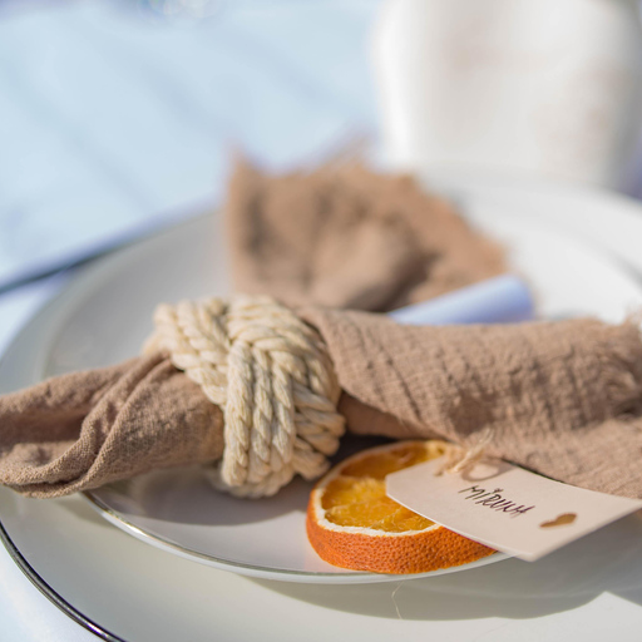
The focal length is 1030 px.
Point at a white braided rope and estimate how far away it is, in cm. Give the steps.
Location: (256, 386)
Edge pixels: (201, 301), (314, 477)
Size in the image = √((314 - 201)² + (477 - 301)²) = 209 px
Real size ≈ 5.9 cm
Depth = focal length × real size / size in the image = 1030 × 5.9 / 209 = 29.1 cm
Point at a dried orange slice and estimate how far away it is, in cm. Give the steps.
Location: (380, 518)
Edge pixels: (315, 487), (479, 558)
Size in the image = √((479 - 315)² + (558 - 487)²) = 179 px
Real size ≈ 4.8 cm
Depth = focal length × real size / size in the image = 1030 × 4.8 / 179 = 27.6 cm
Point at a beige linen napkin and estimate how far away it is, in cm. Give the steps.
Location: (349, 240)
Edge pixels: (226, 222), (502, 257)
Size in the image = √((502 - 226)² + (257 - 222)²) = 278 px
Real size ≈ 10.7 cm
Depth = focal length × real size / size in the image = 1030 × 10.7 / 278 = 39.6 cm
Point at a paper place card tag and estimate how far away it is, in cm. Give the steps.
Location: (505, 507)
Edge pixels: (388, 489), (641, 507)
Size in the image = √((641 - 388)² + (507 - 489)²) = 254 px
Real size ≈ 6.6 cm
Depth = focal length × real size / size in the image = 1030 × 6.6 / 254 = 26.8 cm
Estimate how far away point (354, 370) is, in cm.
29.2
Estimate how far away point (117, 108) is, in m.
0.564
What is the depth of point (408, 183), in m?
0.411
